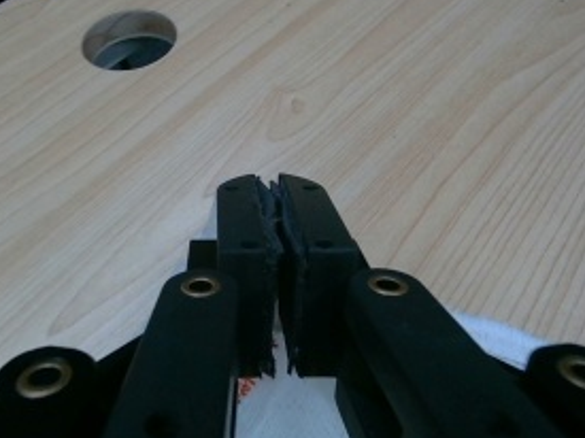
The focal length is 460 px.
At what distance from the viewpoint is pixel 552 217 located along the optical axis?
18.5 cm

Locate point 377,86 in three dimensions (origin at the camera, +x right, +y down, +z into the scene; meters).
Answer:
(0.038, -0.061, 0.220)

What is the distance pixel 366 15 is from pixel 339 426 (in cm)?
20.2

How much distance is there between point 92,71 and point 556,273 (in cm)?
21.6

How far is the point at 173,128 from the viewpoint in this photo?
0.20 meters

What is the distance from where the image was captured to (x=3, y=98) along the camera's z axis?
0.679 feet

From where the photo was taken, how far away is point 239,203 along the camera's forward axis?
4.06 inches

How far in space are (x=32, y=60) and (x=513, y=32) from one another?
0.24 metres

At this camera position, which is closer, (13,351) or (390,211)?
(13,351)

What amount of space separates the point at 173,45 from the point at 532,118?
17.8 cm

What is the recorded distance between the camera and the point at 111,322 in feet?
0.50

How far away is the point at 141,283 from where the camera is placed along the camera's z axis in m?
0.16

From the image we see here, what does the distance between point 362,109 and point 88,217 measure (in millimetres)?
127

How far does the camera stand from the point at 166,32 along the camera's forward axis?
249 mm

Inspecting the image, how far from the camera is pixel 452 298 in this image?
16.4 cm

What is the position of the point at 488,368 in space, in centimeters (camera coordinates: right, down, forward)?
(2.4, 1.9, 6.0)

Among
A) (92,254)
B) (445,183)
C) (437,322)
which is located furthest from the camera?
(445,183)

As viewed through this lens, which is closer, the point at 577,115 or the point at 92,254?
the point at 92,254

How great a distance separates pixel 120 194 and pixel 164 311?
5.02 inches

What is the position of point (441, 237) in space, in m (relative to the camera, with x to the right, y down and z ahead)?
(0.054, 0.007, 0.177)

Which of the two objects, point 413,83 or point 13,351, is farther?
point 413,83

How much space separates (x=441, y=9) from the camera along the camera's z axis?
25.4cm

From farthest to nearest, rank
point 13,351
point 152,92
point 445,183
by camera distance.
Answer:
point 152,92, point 445,183, point 13,351
